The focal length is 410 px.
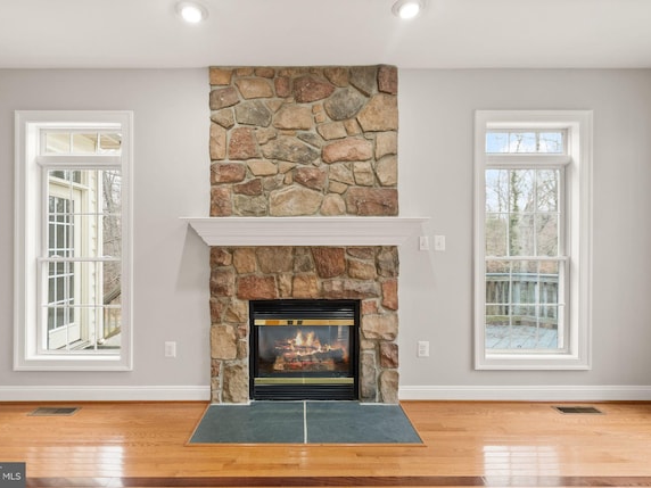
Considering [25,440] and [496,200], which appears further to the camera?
[496,200]

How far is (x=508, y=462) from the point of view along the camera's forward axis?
7.70ft

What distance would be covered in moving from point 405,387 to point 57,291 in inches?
116

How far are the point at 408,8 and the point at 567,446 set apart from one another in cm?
281

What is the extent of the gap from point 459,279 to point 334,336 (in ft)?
3.57

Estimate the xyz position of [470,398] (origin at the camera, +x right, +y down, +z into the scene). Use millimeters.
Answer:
(1139, 1218, 3244)

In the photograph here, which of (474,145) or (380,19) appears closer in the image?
(380,19)

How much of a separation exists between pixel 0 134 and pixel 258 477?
125 inches

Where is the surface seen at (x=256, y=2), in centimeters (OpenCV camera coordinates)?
(-40, -140, 234)

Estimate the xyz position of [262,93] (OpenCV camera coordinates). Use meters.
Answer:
(-0.49, -1.16, 3.13)

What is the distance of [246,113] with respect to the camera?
313 cm

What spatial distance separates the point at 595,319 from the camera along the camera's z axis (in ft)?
10.8

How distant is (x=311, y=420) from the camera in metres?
2.81

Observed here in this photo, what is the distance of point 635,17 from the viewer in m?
2.57

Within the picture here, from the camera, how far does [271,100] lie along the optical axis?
3.14 metres

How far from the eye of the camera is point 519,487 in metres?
2.12

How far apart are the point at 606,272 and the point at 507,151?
1.23 metres

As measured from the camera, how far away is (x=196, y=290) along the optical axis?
315 cm

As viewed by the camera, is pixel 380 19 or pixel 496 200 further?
pixel 496 200

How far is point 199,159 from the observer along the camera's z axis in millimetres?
3139

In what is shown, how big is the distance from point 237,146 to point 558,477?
9.60ft
